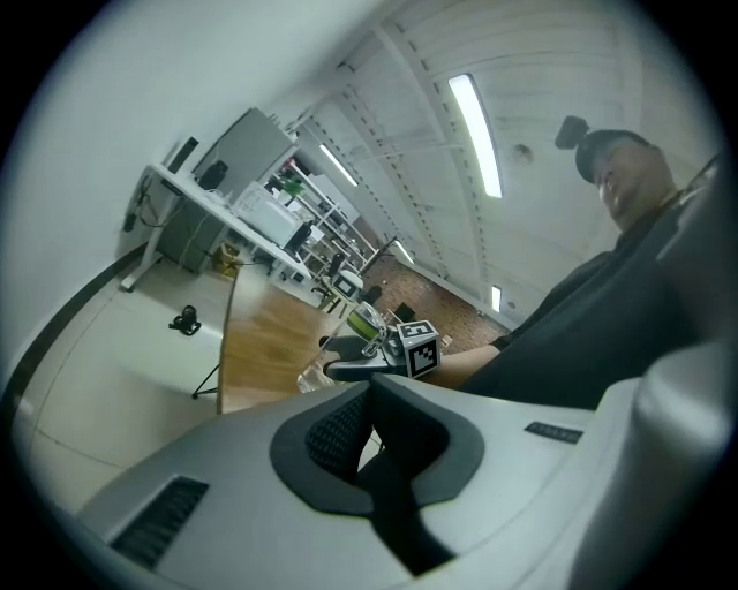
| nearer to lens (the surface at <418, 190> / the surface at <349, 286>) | surface at <349, 286> |
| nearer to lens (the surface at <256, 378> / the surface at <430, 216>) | surface at <256, 378> |
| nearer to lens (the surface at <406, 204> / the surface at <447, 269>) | surface at <406, 204> |
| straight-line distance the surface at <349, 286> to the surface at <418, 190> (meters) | 2.4 |
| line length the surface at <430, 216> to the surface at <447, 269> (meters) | 2.0 |
